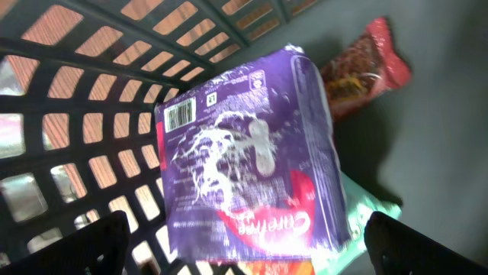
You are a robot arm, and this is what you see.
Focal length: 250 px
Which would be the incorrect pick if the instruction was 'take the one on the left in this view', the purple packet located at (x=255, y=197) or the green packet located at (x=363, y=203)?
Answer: the green packet
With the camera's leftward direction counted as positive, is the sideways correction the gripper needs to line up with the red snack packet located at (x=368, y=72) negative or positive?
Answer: negative
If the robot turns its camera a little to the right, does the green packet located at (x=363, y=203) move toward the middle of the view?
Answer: yes
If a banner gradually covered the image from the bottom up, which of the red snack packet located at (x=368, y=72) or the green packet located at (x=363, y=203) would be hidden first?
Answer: the green packet
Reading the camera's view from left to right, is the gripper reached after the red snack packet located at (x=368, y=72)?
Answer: no
